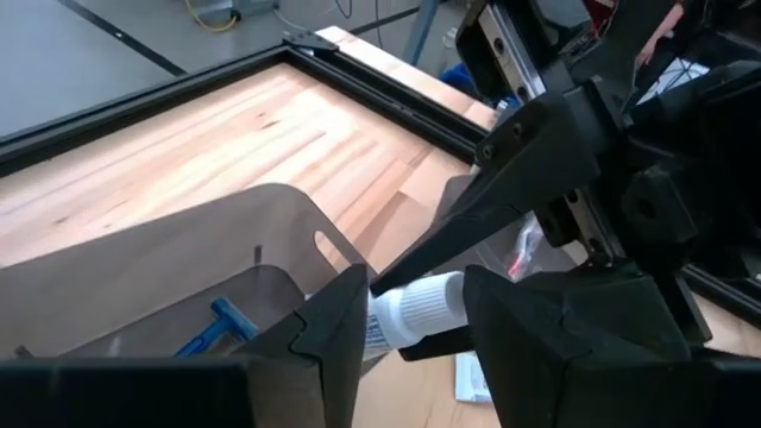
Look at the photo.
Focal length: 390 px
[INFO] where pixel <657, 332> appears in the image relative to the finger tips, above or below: Below.
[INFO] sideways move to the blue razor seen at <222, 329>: 11.6 cm left.
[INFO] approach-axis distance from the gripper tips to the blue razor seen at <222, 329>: 11.4 cm.
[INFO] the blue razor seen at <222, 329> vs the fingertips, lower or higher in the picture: Lower.
